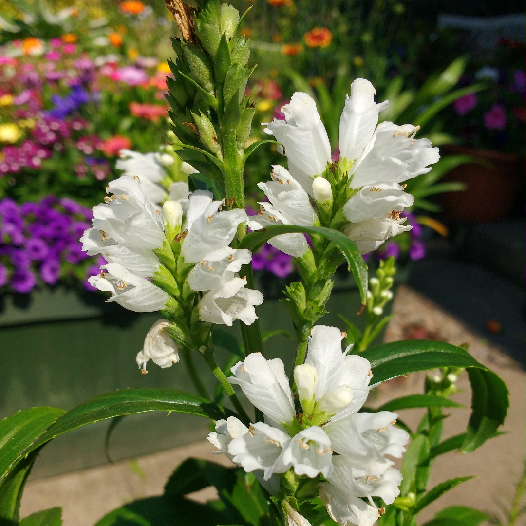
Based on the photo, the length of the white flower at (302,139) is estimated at 0.024 metres.
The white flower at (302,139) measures 0.012 metres across.
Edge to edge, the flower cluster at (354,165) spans 0.044 metres.
